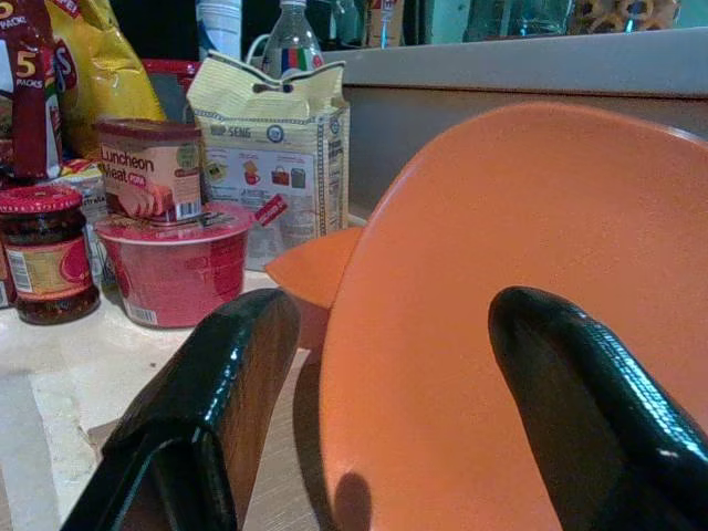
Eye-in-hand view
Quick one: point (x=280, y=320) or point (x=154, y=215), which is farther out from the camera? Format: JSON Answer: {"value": "point (x=154, y=215)"}
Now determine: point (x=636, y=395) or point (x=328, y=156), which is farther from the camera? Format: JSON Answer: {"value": "point (x=328, y=156)"}
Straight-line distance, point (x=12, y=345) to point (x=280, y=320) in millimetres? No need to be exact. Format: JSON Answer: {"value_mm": 367}
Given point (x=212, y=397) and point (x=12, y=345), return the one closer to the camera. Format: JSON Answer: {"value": "point (x=212, y=397)"}
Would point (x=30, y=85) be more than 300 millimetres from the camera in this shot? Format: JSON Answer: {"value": true}
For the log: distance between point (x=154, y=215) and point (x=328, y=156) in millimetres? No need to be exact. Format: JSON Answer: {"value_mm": 170}
